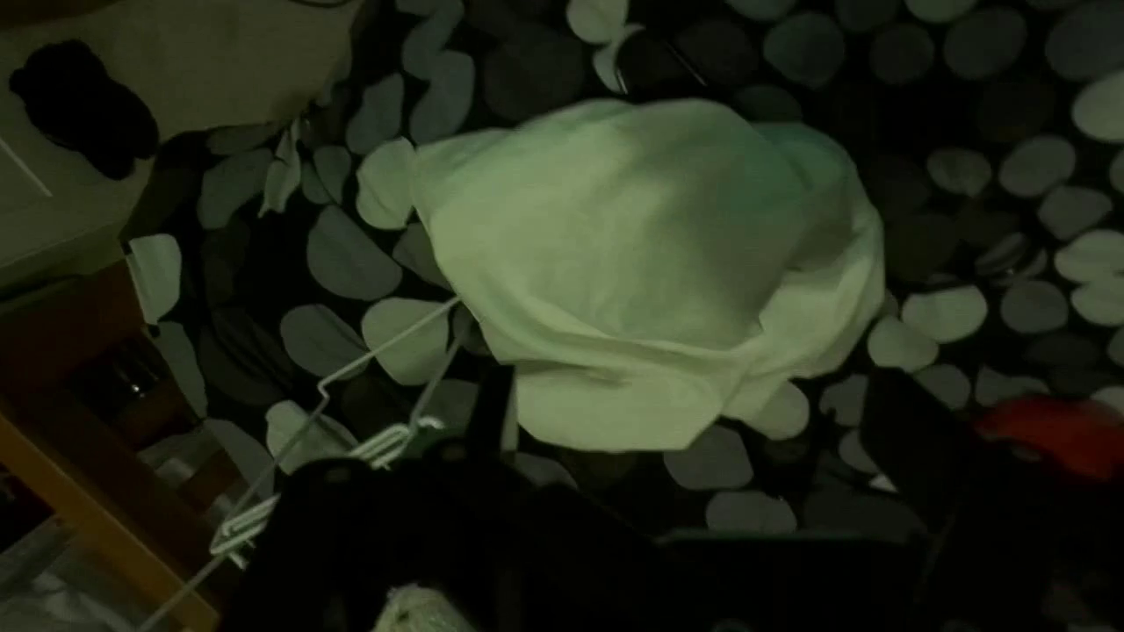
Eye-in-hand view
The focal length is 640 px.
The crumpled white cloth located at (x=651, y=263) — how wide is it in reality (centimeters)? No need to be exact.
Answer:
29 cm
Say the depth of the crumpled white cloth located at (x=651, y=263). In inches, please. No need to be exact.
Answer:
16 in
